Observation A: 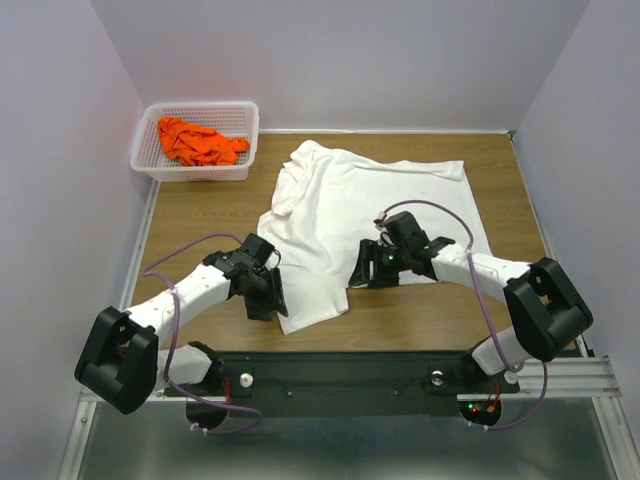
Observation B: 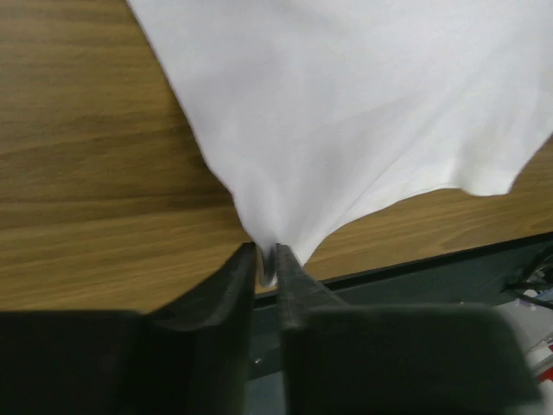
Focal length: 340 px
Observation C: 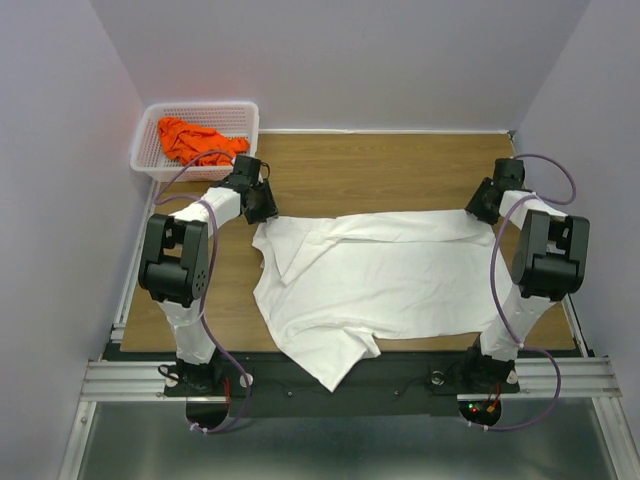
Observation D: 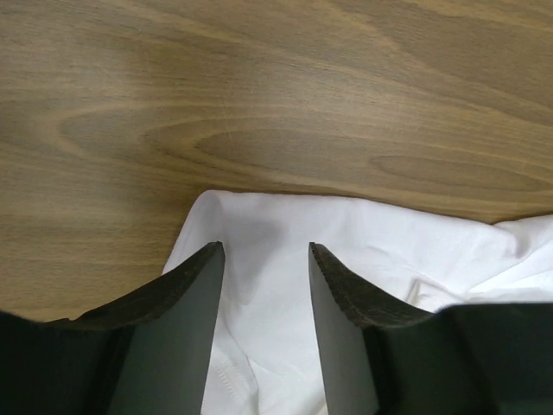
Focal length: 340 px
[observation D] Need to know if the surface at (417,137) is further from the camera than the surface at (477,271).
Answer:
No
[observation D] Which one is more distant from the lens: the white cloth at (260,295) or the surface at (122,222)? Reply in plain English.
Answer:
It's the white cloth at (260,295).
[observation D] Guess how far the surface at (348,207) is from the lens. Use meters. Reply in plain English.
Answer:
Approximately 0.196 m.
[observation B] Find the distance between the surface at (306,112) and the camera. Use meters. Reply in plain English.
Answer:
0.137 m or so.
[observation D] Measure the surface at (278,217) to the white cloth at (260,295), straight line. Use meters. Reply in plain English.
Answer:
They're about 0.048 m apart.
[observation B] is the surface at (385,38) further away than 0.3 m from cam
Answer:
No
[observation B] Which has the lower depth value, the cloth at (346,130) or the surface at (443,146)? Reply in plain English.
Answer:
The cloth at (346,130), it seems.
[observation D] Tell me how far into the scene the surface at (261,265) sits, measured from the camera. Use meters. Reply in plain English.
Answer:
0.190 m, roughly.
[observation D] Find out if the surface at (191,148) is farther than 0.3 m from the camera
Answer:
No
